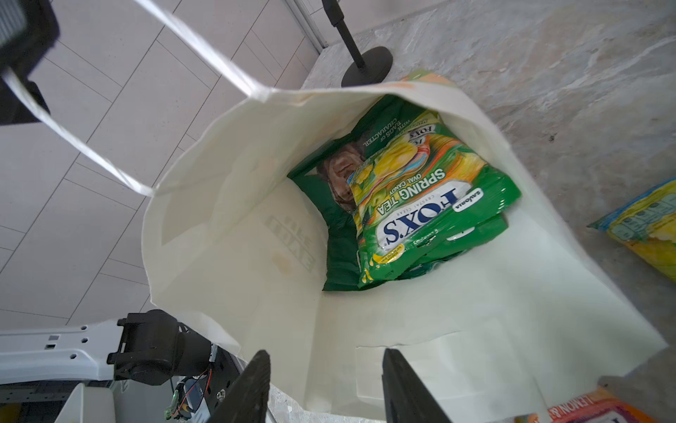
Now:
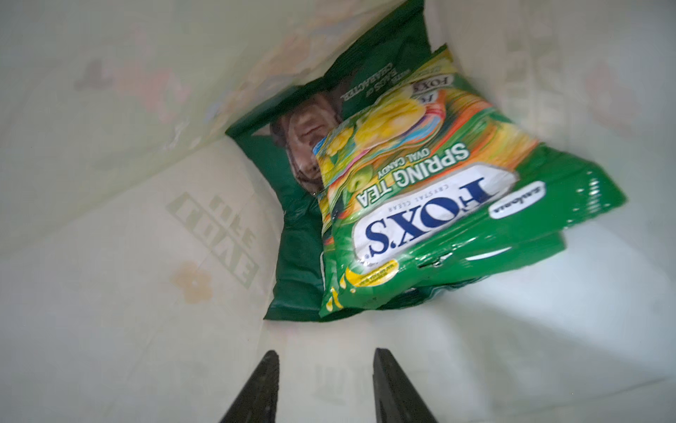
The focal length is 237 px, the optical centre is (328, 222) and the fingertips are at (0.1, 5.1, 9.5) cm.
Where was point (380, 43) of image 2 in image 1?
[387, 107]
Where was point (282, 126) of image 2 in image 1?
[324, 167]
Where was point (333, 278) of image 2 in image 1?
[365, 262]
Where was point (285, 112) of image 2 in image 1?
[326, 158]
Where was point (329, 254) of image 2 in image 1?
[362, 249]
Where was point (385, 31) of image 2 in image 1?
[389, 100]
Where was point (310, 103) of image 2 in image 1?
[343, 150]
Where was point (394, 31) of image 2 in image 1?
[395, 98]
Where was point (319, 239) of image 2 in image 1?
[355, 241]
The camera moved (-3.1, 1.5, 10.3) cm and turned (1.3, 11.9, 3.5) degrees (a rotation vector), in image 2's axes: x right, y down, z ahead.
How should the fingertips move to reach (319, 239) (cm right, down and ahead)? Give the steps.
Match in image 1: (355, 241)
Lens distortion: small, but non-square pixels can throw off triangulation
Estimated depth ≈ 20.1 cm
Right of the camera = (x − centre x) × depth ÷ focal length = (319 − 328) × 20.1 ÷ 237 = -0.8 cm
Down from the camera = (y − centre y) × depth ÷ focal length = (239 − 222) × 20.1 ÷ 237 = 1.4 cm
From the fingertips = (right, down, depth) − fingertips = (-0.8, 1.4, 20.1) − (0.1, 5.1, 9.5) = (-0.9, -3.7, 10.6) cm
Between the fingers? no
